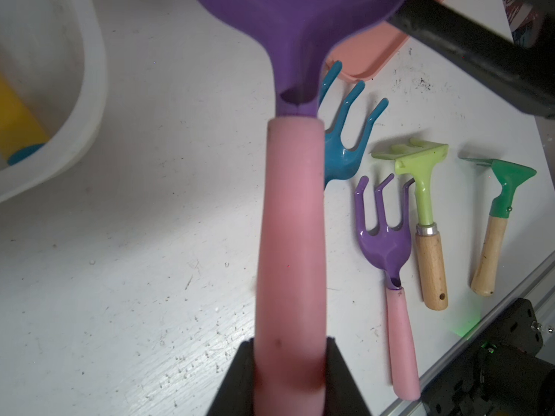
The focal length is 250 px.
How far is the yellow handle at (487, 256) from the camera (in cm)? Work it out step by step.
Physical span ~ 8.6 cm
Edge pixels: (481, 294), (495, 217)
Apparent span = sqrt((495 - 481)**2 + (294 - 217)**2) = 78 px
Depth = focal length * physical span / apparent span = 250 * 8.6 / 78 = 27.6 cm
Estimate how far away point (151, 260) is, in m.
0.193
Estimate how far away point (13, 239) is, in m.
0.166
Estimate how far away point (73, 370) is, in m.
0.175
